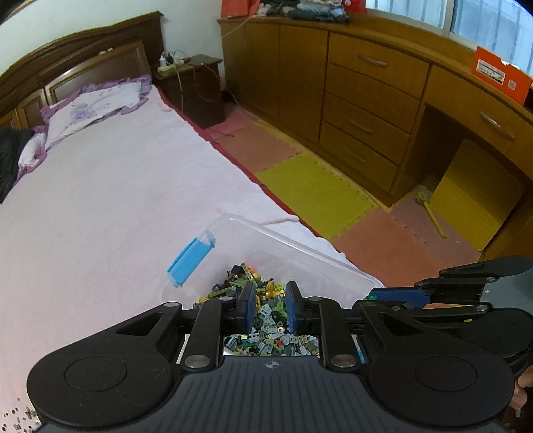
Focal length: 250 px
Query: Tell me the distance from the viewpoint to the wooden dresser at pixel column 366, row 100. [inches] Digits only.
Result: 38.7
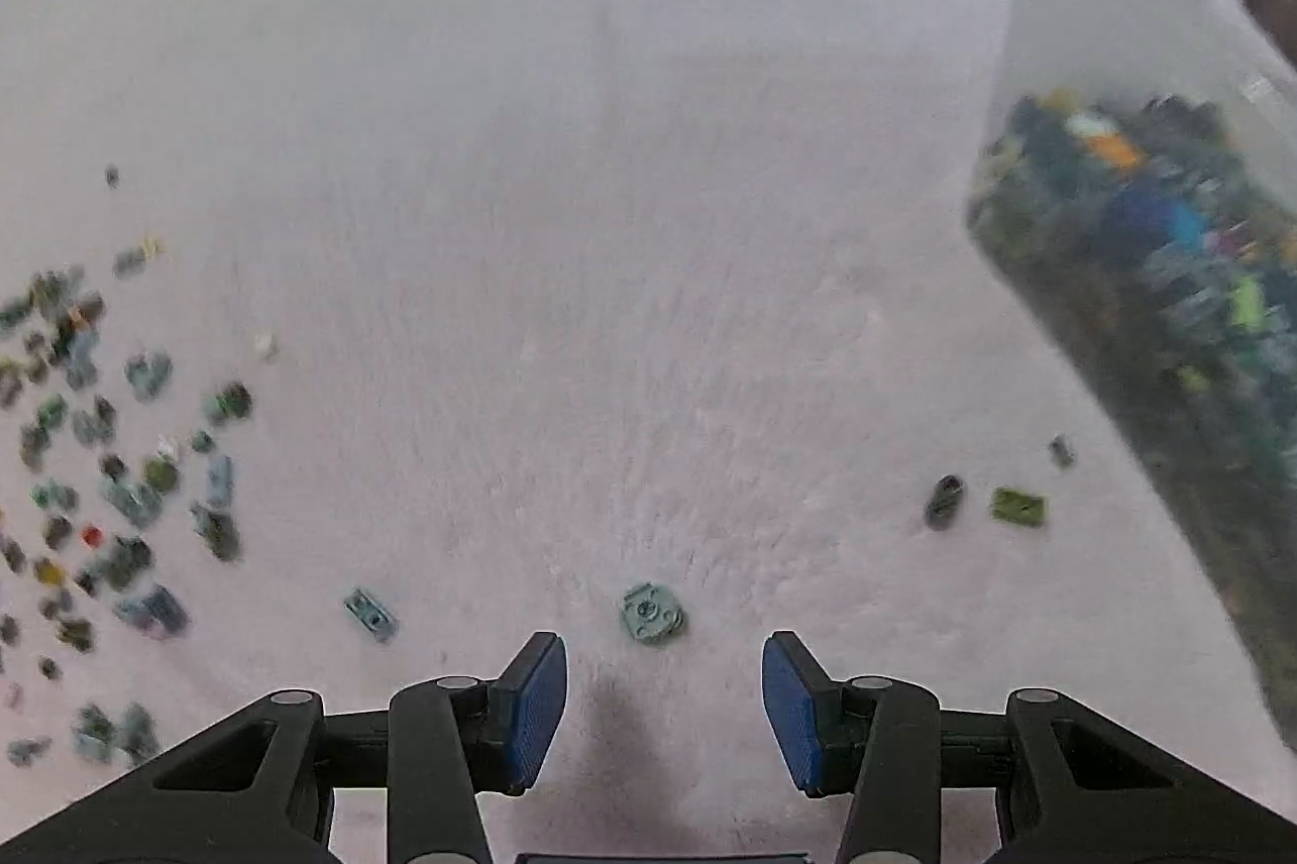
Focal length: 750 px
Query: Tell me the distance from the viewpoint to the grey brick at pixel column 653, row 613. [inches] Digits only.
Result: 8.6
